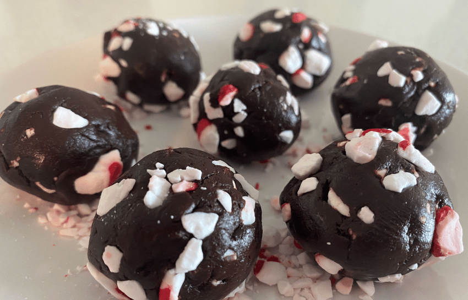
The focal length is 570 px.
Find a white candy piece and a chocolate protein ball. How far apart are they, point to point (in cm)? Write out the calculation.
White candy piece: at (98, 174), depth: about 13.0 cm
Chocolate protein ball: at (370, 208), depth: about 11.1 cm
Gap across the image: about 5.7 cm
Depth gap = 13.0 - 11.1 = 1.9 cm
Total distance = sqrt(gap across the image^2 + depth gap^2) = sqrt(5.7^2 + 1.9^2) = 6.0 cm
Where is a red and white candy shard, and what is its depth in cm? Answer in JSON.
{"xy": [447, 233], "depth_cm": 11.3}
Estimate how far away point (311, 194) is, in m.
0.12
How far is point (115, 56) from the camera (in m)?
0.15
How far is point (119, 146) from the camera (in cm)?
13.3
